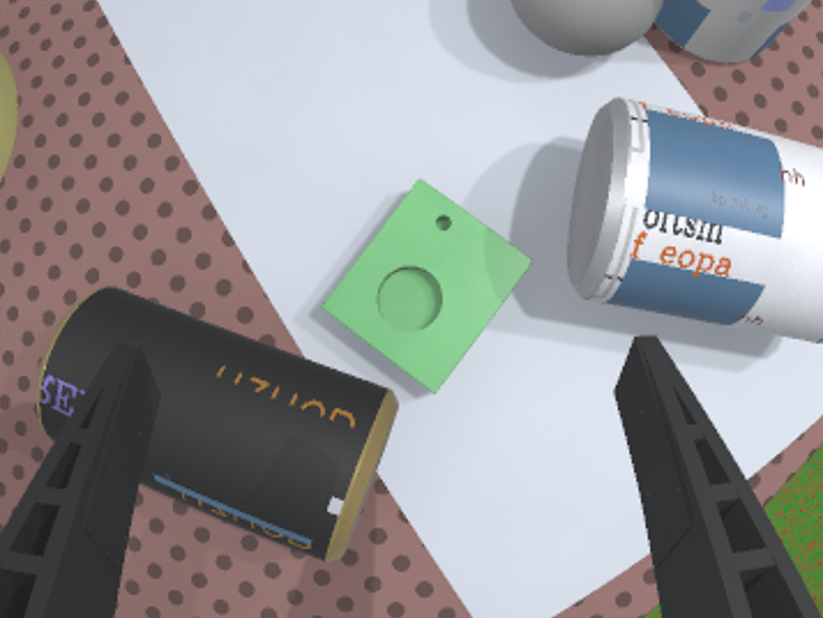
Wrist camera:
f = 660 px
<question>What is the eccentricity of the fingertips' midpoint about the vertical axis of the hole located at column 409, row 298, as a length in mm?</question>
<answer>26 millimetres</answer>
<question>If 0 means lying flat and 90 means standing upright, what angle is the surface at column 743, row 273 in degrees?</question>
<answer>39°</answer>
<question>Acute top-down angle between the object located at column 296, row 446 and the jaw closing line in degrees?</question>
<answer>20°</answer>
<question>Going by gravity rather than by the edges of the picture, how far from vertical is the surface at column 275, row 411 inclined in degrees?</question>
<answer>62°</answer>
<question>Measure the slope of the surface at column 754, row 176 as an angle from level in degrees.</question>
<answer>12°</answer>
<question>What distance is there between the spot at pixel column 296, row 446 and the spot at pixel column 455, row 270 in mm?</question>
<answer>92 millimetres</answer>
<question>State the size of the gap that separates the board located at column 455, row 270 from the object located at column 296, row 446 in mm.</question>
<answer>10 millimetres</answer>
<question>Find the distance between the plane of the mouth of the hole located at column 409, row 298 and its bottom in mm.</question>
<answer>8 millimetres</answer>
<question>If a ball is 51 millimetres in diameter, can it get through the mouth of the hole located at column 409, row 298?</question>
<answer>no</answer>
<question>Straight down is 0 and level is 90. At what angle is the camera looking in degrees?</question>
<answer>5°</answer>
